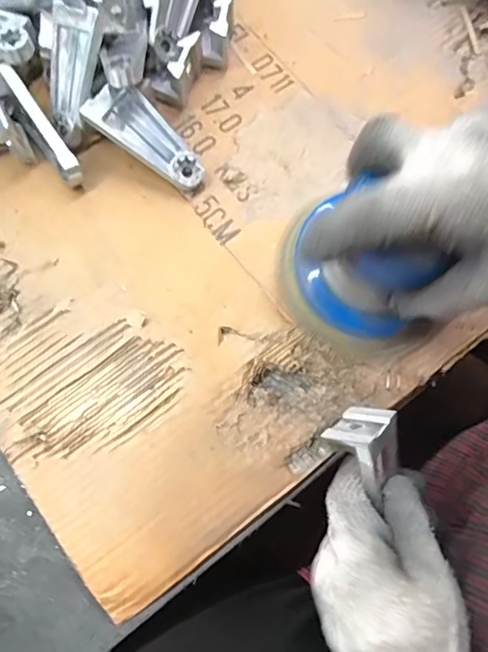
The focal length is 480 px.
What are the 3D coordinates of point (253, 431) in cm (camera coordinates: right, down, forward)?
(0.7, 7.3, 32.9)

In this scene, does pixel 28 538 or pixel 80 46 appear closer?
pixel 28 538

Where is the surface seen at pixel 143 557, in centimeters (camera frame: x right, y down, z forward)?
(-6.4, 14.8, 29.5)

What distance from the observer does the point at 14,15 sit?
15.28 inches

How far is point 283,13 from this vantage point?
1.435 ft

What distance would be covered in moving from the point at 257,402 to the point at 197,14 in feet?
1.064

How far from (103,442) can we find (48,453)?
38 mm

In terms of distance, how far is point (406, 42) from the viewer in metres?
0.440

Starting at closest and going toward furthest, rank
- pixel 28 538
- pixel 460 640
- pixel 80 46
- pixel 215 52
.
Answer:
pixel 460 640 < pixel 28 538 < pixel 80 46 < pixel 215 52

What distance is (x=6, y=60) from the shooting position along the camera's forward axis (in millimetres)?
372

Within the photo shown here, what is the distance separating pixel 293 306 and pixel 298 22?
9.90 inches

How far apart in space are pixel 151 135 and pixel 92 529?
282 millimetres

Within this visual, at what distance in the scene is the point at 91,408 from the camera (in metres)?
0.335

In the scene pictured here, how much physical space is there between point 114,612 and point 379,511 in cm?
17.9

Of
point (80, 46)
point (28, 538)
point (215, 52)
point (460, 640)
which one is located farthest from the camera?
point (215, 52)

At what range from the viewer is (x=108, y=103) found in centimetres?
36.2

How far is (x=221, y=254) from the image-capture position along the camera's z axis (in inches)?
14.66

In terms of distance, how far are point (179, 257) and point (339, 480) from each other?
0.198 meters

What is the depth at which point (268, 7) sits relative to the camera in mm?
438

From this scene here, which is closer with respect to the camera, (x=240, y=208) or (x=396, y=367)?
(x=396, y=367)

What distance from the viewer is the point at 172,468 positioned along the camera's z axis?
31.8 cm

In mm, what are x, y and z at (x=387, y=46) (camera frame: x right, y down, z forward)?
(121, -234, 437)

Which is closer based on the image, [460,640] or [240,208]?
[460,640]
